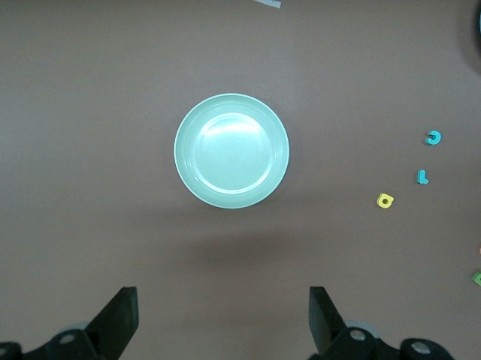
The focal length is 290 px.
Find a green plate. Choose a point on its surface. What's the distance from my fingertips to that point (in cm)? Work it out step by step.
Where the fingertips would meet: at (224, 293), depth ≈ 16.4 cm
Green plate: at (231, 149), depth ≈ 52.0 cm
Forward = object depth − fingertip depth = 52.0 − 16.4 = 35.6 cm
Right of the fingertips ≈ -1.1 cm
Down from the fingertips ≈ -12.2 cm
Total distance = √(forward² + right² + down²) = √(35.6² + (-1.1)² + (-12.2)²) = 37.6 cm
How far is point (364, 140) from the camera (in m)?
0.526
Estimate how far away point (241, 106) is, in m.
0.504
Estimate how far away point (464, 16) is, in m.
0.502
